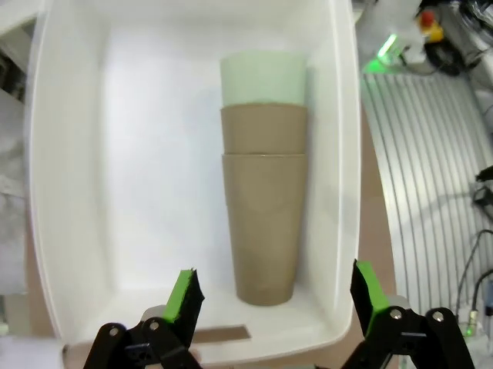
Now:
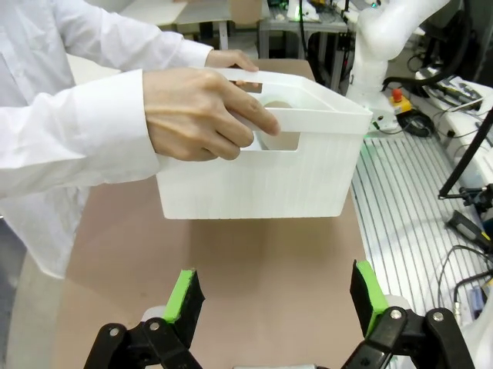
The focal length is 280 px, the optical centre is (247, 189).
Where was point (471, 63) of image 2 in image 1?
out of view
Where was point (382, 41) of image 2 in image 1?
out of view
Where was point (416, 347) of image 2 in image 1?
on the gripper
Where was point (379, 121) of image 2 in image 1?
[405, 52]
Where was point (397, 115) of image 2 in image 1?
[426, 45]
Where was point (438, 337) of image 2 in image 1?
on the gripper
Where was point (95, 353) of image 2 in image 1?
on the gripper
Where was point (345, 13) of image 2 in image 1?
out of view
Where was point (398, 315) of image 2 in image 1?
on the gripper
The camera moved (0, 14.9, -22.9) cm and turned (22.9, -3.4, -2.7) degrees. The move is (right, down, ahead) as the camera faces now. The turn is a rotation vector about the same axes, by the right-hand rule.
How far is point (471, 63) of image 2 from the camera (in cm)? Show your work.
Match in image 1: out of view, so can't triangulate
Depth by eye ≈ 201.0 cm
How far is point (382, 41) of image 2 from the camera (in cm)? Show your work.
Match in image 1: out of view, so can't triangulate
Depth by eye ≈ 61.5 cm
